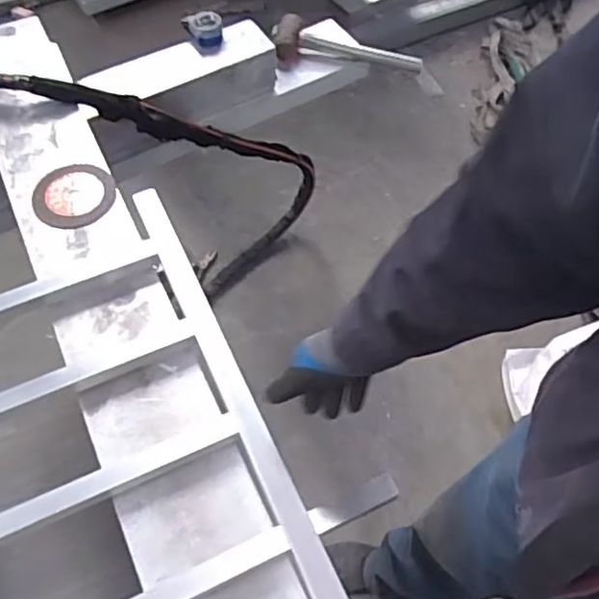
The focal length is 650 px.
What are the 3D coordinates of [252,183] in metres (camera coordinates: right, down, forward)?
(-0.132, -0.324, 1.788)

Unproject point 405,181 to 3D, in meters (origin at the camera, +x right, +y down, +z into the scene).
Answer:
(0.283, -0.319, 1.755)

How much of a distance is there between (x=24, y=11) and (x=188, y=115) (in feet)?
4.927

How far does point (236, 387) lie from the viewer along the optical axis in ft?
2.403

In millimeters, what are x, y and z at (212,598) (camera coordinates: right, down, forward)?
(-87, 299, 654)

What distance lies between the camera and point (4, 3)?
2.322 m

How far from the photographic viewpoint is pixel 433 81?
205.5cm

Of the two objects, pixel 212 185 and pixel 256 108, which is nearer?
pixel 256 108

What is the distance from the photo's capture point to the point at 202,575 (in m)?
0.645

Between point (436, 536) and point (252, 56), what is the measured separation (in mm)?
878

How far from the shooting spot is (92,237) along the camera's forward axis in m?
0.894

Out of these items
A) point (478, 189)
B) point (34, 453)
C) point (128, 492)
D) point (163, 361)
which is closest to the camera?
point (478, 189)

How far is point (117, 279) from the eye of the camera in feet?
2.772

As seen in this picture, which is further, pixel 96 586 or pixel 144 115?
pixel 96 586

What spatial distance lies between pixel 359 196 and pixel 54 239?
1.076 m

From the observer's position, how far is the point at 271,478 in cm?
69.0

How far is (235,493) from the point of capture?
2.356ft

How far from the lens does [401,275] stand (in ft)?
1.786

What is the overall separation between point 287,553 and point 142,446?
0.668 ft

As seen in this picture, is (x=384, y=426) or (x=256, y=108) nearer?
(x=256, y=108)

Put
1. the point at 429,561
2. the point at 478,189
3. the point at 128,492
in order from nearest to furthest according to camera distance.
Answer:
1. the point at 478,189
2. the point at 128,492
3. the point at 429,561

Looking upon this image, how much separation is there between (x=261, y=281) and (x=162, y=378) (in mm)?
899

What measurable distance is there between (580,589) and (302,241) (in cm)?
135.1
